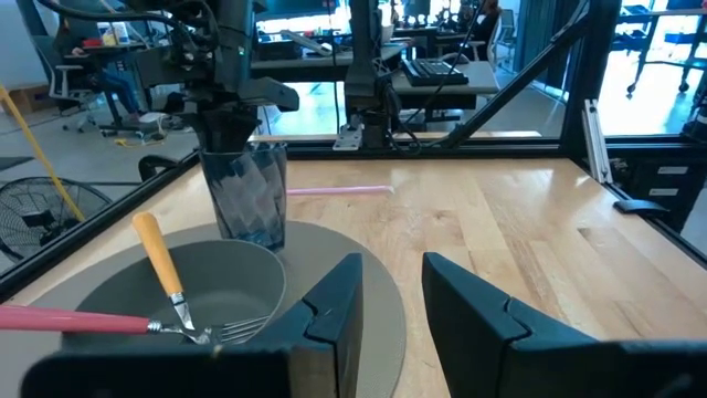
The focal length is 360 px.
What depth does the camera see pixel (281, 42) at? No need to be exact. Answer: Close to 1157 millimetres.
Check the photo: how much farther is pixel (257, 73) than pixel (572, 49)? No need to be exact. Answer: Just about 534 millimetres.
what depth is pixel (92, 131) at
No need to be exact. Answer: Approximately 4298 millimetres.
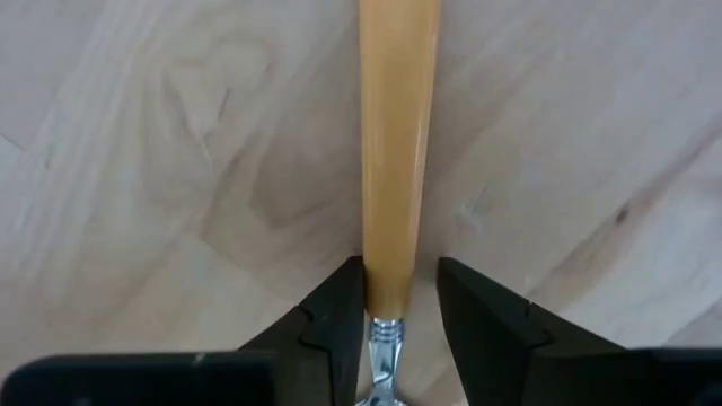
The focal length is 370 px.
What depth does the camera see pixel (316, 193) at? No need to be exact. Answer: Close to 101 millimetres.
Check the photo: how much farther is pixel (50, 329) than pixel (86, 169)? No need to be exact. Answer: Just about 21 millimetres.
what depth is pixel (520, 142) at
No need to be exact. Answer: Approximately 96 millimetres.
